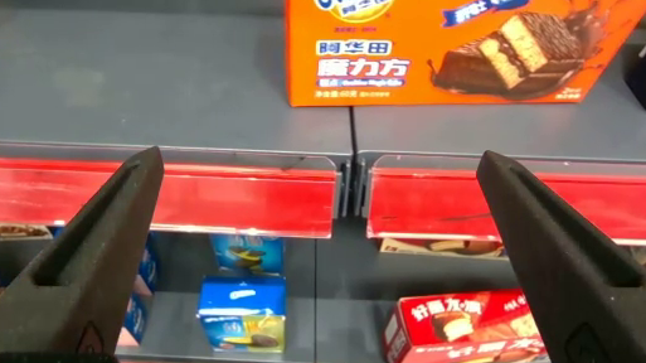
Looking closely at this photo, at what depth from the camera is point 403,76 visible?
25.5cm

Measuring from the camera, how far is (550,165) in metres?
0.248

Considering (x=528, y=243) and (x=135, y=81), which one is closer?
(x=528, y=243)

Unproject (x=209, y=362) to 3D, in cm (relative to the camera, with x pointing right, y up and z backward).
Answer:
(-14.9, -23.6, -53.4)

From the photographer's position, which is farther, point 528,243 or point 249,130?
point 249,130

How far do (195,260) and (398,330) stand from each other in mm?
302

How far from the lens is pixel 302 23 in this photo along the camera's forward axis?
217mm

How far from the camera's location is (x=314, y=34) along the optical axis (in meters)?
0.223

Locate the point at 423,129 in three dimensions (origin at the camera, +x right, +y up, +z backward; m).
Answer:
(0.061, 0.033, -0.261)

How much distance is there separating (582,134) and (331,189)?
0.161 meters

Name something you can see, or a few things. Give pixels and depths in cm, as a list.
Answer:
- shiny red rail [246,194]: 23.4 cm
- glossy cardboard box [466,24]: 23.0 cm

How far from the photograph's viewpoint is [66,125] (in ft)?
0.771

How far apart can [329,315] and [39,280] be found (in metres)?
0.555

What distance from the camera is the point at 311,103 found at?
0.261 metres

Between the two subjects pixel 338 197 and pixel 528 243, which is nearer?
pixel 528 243

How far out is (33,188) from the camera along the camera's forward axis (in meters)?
0.221

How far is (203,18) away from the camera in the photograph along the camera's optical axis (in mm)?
311

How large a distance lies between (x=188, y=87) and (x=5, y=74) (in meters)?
0.121
